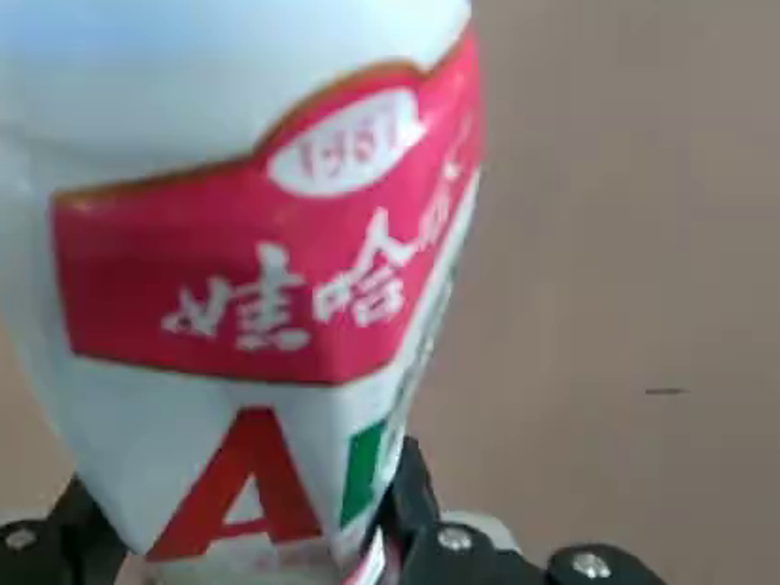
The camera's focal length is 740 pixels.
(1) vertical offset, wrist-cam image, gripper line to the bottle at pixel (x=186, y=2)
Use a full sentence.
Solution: The gripper's vertical error to the bottle at pixel (x=186, y=2), expressed in its own frame, is 80 millimeters up.
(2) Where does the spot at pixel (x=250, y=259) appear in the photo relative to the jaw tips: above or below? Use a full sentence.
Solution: In the photo, the spot at pixel (x=250, y=259) is above the jaw tips.
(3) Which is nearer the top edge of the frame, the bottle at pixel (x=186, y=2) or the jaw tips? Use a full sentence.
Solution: The bottle at pixel (x=186, y=2) is nearer the top of the frame than the jaw tips.
